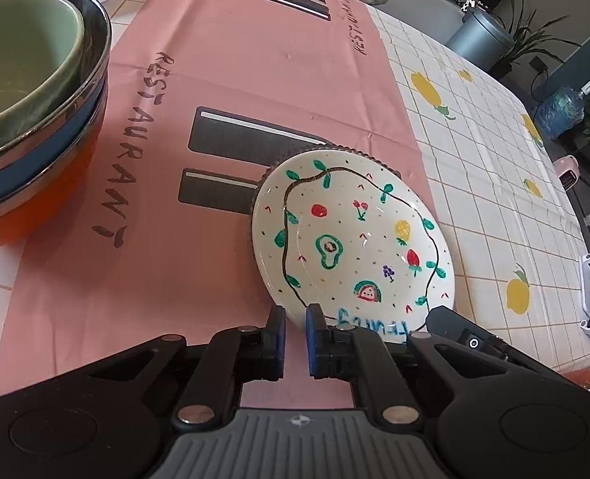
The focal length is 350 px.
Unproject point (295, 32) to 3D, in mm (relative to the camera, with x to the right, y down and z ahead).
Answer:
(0, -215, 319)

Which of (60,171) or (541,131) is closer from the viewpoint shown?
(60,171)

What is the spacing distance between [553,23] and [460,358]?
226.8 cm

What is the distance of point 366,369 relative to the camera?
0.254 feet

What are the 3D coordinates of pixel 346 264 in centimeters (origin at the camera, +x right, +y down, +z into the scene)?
(2.9, 1.5, 19.9)

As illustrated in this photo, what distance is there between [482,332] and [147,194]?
7.88 inches

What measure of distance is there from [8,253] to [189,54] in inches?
7.92

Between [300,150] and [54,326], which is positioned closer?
[54,326]

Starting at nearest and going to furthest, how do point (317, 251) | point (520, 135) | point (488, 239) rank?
point (317, 251) < point (488, 239) < point (520, 135)

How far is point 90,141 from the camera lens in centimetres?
12.0

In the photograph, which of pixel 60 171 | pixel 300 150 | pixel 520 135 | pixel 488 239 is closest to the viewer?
pixel 60 171

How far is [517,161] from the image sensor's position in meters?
0.424

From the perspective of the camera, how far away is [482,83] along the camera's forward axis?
0.517 metres

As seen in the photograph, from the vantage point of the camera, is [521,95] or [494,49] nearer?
[494,49]

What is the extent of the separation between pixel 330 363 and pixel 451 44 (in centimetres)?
169.5

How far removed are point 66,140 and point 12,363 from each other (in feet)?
0.350

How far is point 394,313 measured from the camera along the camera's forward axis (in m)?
0.193

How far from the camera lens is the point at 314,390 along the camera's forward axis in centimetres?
17.1

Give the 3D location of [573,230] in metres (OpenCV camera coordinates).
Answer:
(0.456, -0.012, 0.438)

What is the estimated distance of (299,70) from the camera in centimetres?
28.8

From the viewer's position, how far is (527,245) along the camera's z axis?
33.6 cm

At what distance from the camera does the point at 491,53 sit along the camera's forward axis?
47.26 inches

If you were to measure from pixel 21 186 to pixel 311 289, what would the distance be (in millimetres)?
143
